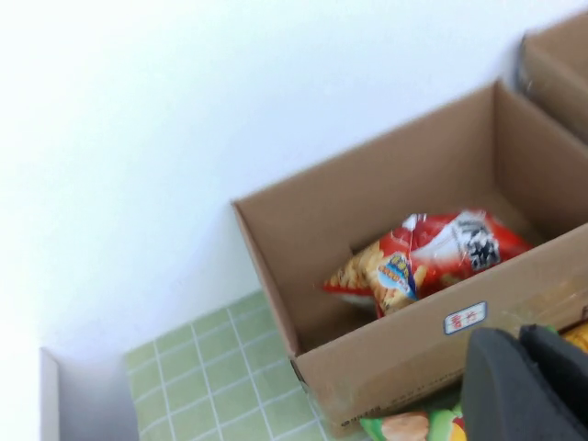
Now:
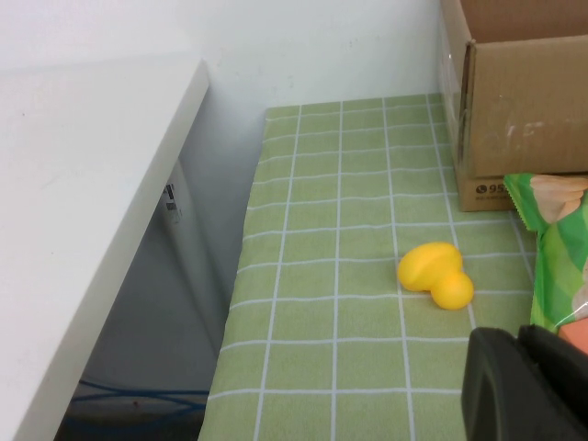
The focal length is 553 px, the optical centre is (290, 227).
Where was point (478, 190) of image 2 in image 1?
[343, 425]
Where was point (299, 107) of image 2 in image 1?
[154, 344]
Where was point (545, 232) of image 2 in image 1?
out of view
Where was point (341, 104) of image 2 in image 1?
[191, 327]
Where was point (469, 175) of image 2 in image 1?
[332, 420]
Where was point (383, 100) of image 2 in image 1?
[228, 310]
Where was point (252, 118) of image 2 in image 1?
[112, 368]
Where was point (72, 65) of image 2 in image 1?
out of view
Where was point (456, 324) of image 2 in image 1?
out of view
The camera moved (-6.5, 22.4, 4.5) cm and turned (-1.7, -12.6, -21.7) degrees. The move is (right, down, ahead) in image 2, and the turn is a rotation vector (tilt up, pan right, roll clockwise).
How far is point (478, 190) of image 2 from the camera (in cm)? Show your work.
Same point in image 1: (343, 425)
Lens distortion: small
With the camera's turn undone = (343, 425) rotated by (1.7, 12.6, 21.7) degrees = (389, 441)
Parallax in y = 441 - 190 = 251 px
Pixels from centre = 441 - 227 = 214 px
Depth = (focal length × move down - pixels from centre × move ahead) / parallax = (553 × 22.4 - 214 × 4.5) / 251 = (12387.2 - 963) / 251 = 11424.2 / 251 = 45.5 cm
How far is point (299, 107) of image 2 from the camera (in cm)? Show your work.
Same point in image 1: (154, 344)
Lens distortion: small
With the camera's turn undone = (154, 344) rotated by (1.7, 12.6, 21.7) degrees = (247, 290)
Parallax in y = 290 - 107 = 183 px
Pixels from centre = 290 - 227 = 63 px
Depth = (focal length × move down - pixels from centre × move ahead) / parallax = (553 × 22.4 - 63 × 4.5) / 183 = (12387.2 - 283.5) / 183 = 12103.7 / 183 = 66.1 cm
